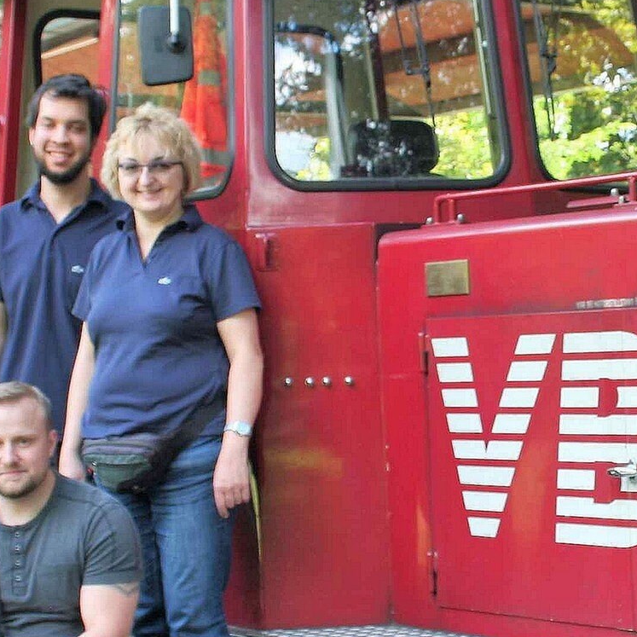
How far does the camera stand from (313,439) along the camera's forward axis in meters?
5.05

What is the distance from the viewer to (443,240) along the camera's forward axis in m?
4.86

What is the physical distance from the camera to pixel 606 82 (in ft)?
18.4

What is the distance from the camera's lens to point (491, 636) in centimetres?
473

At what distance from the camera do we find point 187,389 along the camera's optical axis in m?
4.88

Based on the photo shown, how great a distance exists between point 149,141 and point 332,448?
1.04 metres

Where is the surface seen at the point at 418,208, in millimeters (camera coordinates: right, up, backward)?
(295, 327, -5176)

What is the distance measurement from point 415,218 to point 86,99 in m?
1.05

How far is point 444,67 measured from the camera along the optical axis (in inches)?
205

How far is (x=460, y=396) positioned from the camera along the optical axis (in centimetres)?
478

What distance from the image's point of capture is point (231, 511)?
195 inches

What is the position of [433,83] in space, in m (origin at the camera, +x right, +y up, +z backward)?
(0.34, 0.70, -5.20)

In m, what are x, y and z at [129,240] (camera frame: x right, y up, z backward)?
(-0.55, 0.23, -5.02)

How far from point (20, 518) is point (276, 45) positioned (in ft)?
5.20

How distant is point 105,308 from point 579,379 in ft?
4.49

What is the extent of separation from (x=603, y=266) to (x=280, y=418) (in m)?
1.11

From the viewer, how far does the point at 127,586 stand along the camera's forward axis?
14.7 feet

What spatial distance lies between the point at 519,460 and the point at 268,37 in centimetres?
146
